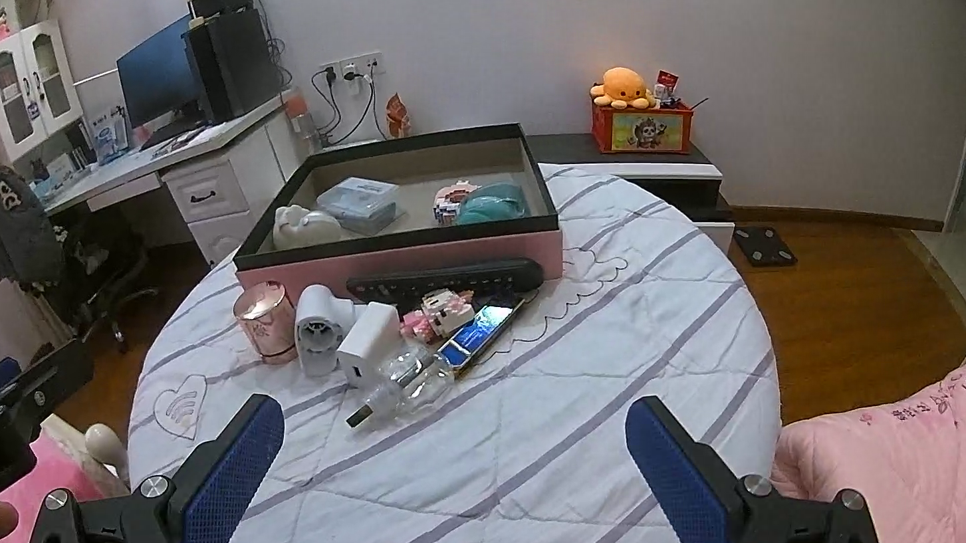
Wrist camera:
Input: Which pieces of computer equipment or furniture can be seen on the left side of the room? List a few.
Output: Monitor, computer tower, desk, chair
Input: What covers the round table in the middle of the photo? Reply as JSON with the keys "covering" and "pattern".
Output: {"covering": "quilted white cloth", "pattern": "grey stripes"}
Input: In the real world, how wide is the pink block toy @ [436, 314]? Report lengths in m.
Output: 0.032
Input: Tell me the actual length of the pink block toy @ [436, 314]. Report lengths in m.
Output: 0.056
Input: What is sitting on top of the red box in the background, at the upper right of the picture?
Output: An orange octopus plush toy
